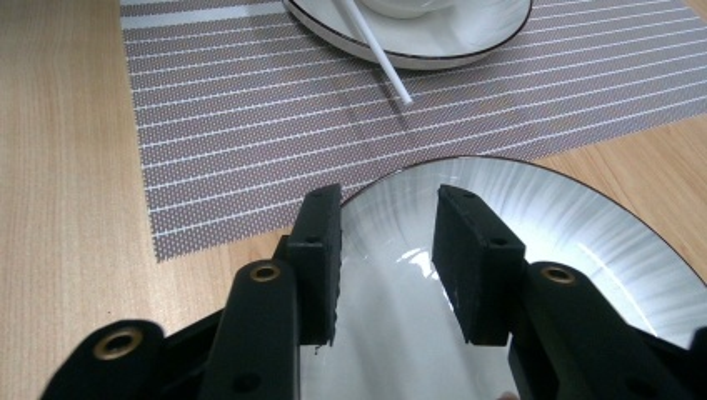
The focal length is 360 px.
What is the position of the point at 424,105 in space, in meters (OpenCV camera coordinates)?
(0.044, -0.058, 0.224)

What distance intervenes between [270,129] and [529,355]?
169 millimetres

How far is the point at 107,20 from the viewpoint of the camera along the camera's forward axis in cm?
22.0

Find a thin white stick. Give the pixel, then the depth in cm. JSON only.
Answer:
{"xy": [382, 60], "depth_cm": 18.5}

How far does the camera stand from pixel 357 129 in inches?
8.21

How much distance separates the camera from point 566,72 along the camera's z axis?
25.7cm

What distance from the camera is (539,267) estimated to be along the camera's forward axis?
0.071 m

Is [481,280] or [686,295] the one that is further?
[686,295]

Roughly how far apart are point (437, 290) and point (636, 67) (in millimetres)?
251

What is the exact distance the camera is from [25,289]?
0.149m

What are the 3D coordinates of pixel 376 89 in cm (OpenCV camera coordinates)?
(1.4, -6.8, 22.4)

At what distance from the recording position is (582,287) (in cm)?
6.5

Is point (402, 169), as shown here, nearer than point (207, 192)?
Yes

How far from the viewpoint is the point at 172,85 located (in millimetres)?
204

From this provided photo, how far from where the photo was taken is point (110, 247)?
0.161m

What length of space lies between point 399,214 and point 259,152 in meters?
0.086

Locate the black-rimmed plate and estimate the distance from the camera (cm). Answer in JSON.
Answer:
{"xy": [584, 232], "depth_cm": 16.3}

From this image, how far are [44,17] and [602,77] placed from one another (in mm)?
368
